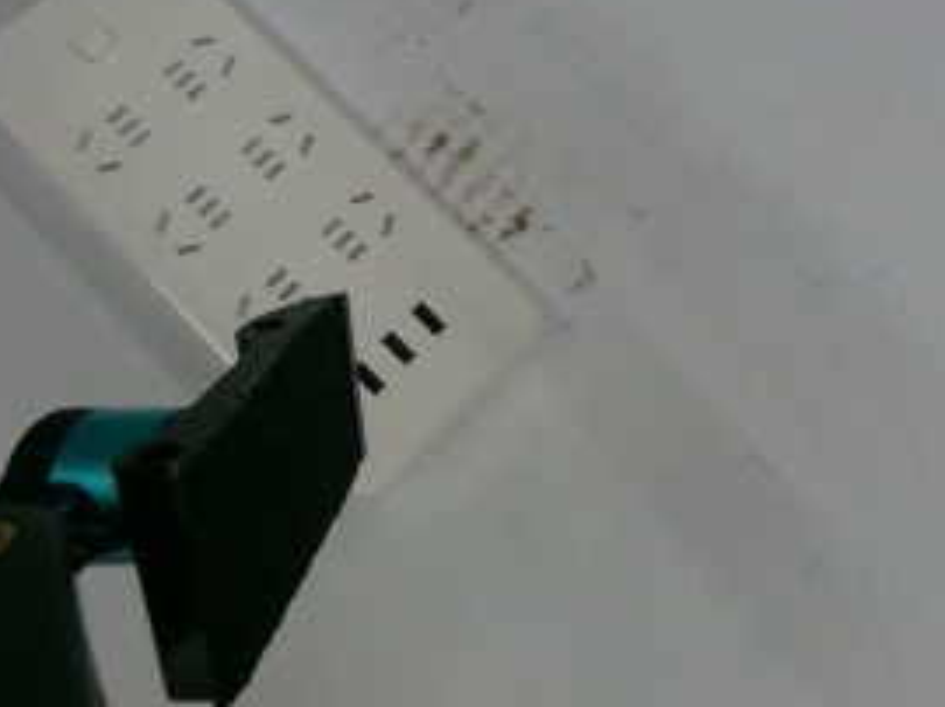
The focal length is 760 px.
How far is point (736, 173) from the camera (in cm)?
30.1
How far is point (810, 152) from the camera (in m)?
0.304
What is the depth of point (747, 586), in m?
0.268
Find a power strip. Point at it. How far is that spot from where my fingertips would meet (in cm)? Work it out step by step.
Where the fingertips would meet: at (643, 330), depth ≈ 11.2 cm
Power strip: at (218, 183), depth ≈ 26.2 cm
Forward = object depth − fingertip depth = 26.2 − 11.2 = 15.0 cm
Right of the fingertips ≈ -13.5 cm
Down from the fingertips ≈ -4.2 cm
Distance = √(forward² + right² + down²) = √(15.0² + (-13.5)² + (-4.2)²) = 20.6 cm
